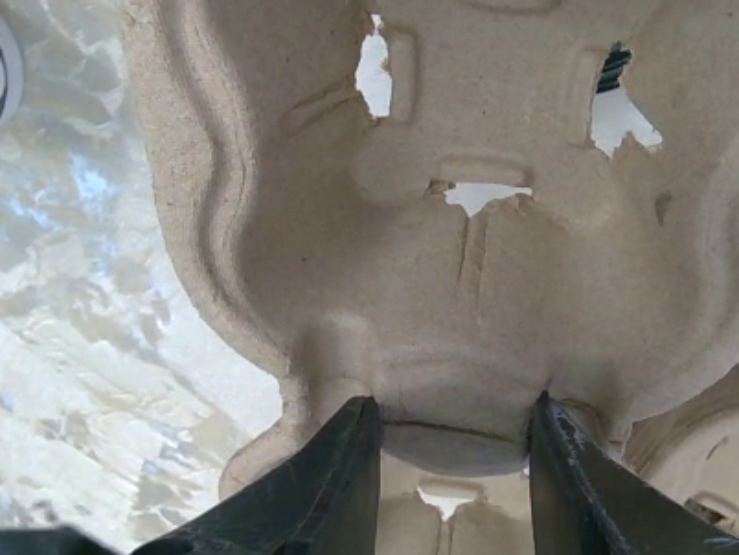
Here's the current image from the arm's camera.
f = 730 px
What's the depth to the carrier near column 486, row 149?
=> 148 mm
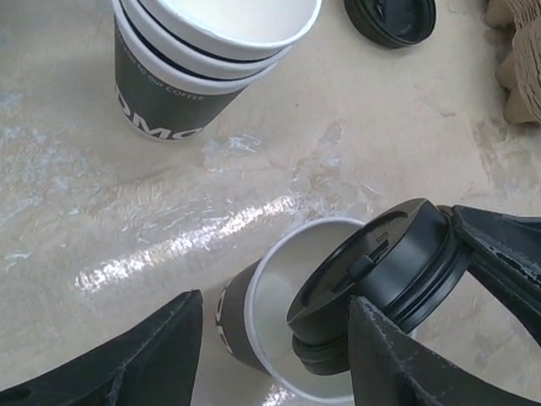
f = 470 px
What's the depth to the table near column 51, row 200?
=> 286 mm
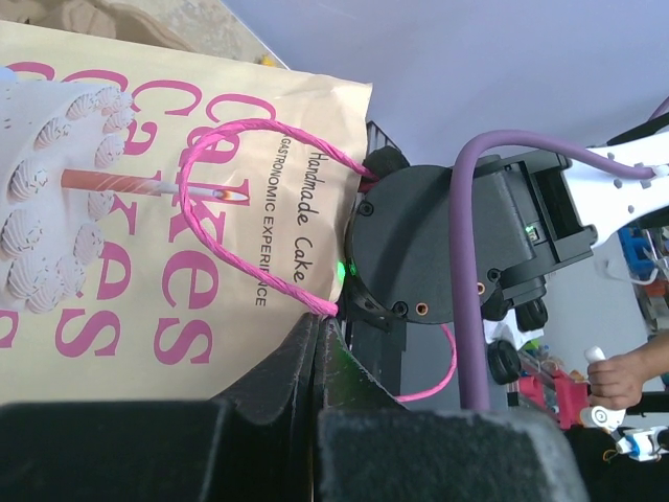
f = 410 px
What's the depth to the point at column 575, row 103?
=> 685 mm
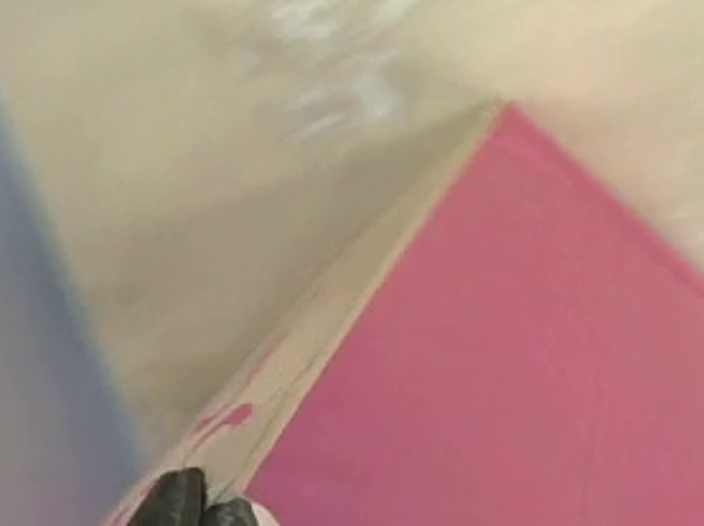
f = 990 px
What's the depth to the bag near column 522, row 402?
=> 216 mm
